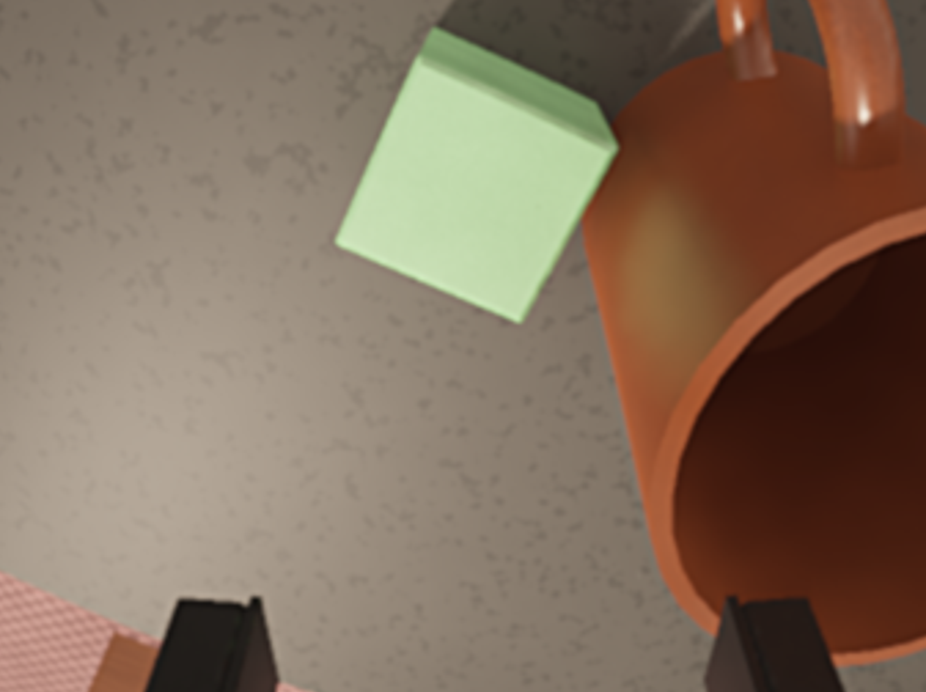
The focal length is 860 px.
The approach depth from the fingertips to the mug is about 7.7 centimetres.
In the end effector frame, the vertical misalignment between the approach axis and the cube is 4.1 centimetres up.
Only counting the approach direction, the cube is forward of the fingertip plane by 7.3 centimetres.
